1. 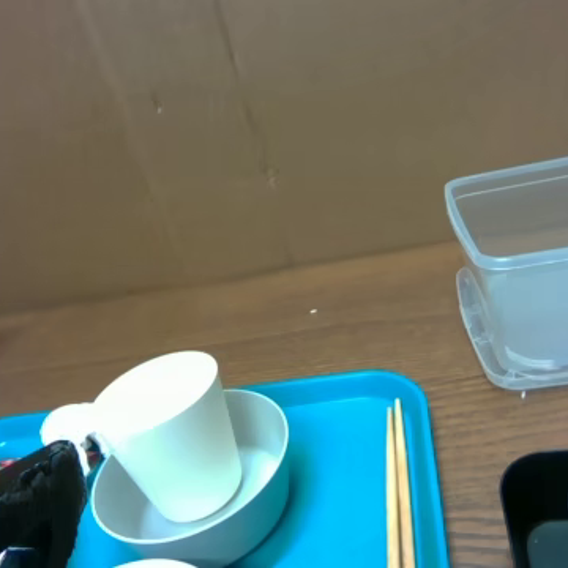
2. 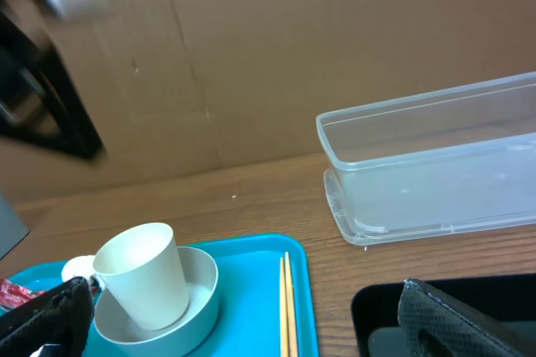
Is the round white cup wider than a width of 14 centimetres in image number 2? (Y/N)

N

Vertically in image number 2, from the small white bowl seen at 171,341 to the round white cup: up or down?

up

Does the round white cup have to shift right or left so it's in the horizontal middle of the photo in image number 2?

right

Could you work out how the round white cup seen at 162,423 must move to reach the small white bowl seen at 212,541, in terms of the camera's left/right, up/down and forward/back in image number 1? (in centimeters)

right 2.7, down 6.1 and back 0.4

